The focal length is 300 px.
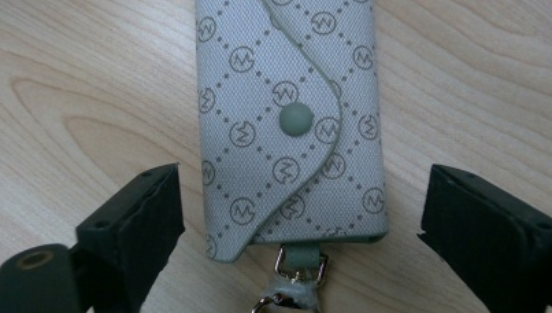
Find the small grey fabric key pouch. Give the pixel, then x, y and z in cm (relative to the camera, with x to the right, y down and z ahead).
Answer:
(292, 124), at (0.5, -1.0, 9.3)

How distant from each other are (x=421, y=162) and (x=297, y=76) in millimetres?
62

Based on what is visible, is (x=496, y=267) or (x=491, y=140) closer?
(x=496, y=267)

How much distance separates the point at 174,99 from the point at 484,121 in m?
0.125

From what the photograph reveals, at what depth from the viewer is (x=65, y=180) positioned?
0.403 ft

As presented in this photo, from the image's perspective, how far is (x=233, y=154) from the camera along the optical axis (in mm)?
96

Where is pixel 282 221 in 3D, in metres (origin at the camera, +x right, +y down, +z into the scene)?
(0.002, 0.021, 0.098)

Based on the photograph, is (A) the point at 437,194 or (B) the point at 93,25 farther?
(B) the point at 93,25

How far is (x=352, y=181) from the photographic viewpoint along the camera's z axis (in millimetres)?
97

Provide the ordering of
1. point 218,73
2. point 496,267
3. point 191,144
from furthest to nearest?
point 191,144, point 218,73, point 496,267

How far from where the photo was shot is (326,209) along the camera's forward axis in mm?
97

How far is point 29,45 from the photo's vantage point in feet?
0.413

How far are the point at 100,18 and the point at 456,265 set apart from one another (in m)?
0.156

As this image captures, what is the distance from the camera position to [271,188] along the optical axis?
0.093 meters

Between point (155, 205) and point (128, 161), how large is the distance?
57 millimetres

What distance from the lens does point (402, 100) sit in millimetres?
119

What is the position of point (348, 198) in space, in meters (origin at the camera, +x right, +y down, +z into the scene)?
(0.024, 0.014, 0.097)

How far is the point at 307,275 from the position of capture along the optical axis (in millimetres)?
109
